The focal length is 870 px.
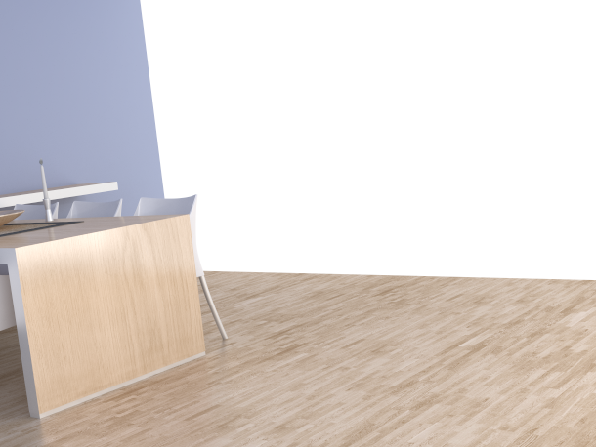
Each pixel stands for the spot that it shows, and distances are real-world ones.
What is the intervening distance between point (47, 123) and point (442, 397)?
13.7 ft

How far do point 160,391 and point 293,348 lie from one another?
783 millimetres

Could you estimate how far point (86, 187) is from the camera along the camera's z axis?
611 cm

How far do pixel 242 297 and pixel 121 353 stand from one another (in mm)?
1959

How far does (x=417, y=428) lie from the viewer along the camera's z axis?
9.84 feet

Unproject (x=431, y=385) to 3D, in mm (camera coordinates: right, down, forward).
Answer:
(537, 652, 3479)

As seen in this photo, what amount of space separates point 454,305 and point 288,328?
950mm

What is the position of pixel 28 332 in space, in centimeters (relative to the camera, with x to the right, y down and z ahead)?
(-110, 45, 353)

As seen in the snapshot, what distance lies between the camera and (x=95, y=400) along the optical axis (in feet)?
12.3

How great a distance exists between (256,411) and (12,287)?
3.70 feet

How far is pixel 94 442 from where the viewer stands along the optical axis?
3.20 metres

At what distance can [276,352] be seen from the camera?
4244mm

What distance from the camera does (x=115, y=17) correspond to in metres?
6.95

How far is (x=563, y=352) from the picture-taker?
12.3 feet

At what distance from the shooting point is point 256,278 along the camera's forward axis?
257 inches

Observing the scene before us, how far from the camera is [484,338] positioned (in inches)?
162

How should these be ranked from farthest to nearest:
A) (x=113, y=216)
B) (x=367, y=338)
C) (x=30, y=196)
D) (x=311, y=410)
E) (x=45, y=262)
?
1. (x=30, y=196)
2. (x=113, y=216)
3. (x=367, y=338)
4. (x=45, y=262)
5. (x=311, y=410)

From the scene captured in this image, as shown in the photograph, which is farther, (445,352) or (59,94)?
(59,94)

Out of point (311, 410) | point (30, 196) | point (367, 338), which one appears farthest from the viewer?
point (30, 196)

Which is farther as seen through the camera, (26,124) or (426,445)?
(26,124)

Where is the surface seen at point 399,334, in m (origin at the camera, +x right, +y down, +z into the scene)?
(0.51, 0.56, 4.36)

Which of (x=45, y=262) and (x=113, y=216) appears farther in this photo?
(x=113, y=216)

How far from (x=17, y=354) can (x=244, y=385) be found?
5.55ft
